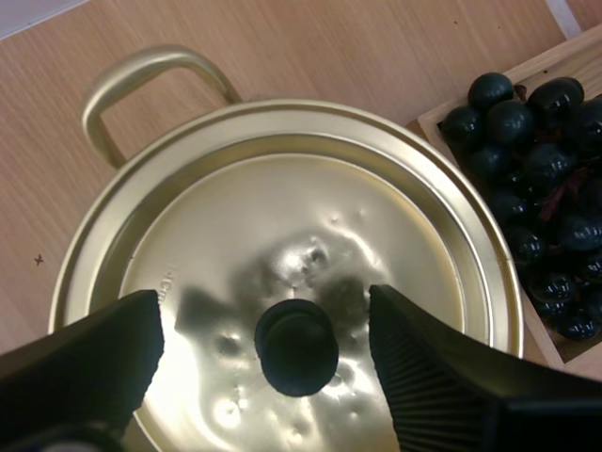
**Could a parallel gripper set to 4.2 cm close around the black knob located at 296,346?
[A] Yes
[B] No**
[A] Yes

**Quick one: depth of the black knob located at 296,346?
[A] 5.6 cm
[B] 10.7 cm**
[B] 10.7 cm

